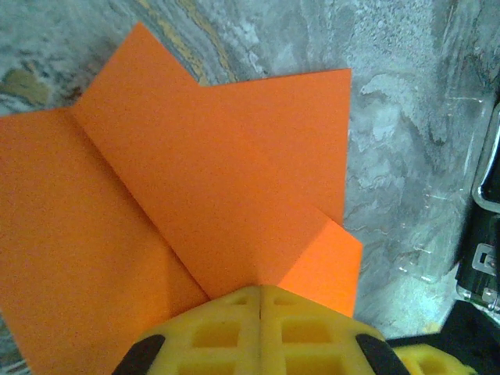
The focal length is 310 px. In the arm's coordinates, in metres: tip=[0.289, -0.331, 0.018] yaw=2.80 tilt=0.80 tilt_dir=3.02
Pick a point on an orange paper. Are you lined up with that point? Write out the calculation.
Orange paper: pixel (195, 195)
Going straight down, the gripper lands at: (256, 301)
Error right in the picture ≈ -0.020 m
Error up in the picture ≈ 0.039 m
Picture right, in the arm's axes = (cos(yaw), sin(yaw)) = (cos(2.80), sin(2.80)) = (-0.942, 0.335)
Picture up, in the arm's axes = (-sin(yaw), cos(yaw)) = (-0.335, -0.942)
Move = error right * picture right + error up * picture up = -0.020 * (-0.942, 0.335) + 0.039 * (-0.335, -0.942) = (0.006, -0.043) m
Target = tip + move = (0.289, -0.331) + (0.006, -0.043) = (0.295, -0.374) m
Length of the move = sqrt(0.006^2 + (-0.043)^2) = 0.043 m
Lined up (within 0.02 m)? 0.043 >= 0.02, so no
